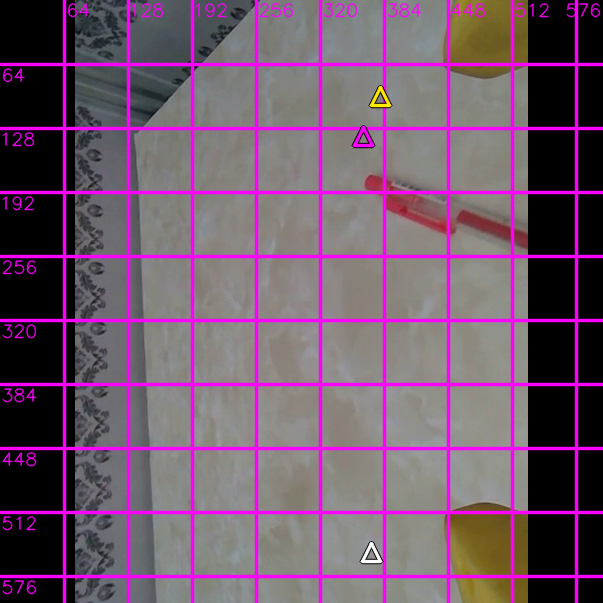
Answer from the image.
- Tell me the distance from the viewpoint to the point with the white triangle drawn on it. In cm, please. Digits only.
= 22.7
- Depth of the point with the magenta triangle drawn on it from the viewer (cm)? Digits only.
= 23.4
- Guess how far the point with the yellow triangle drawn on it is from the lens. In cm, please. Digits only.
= 22.5
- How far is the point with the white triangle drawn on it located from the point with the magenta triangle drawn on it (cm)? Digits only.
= 21.8
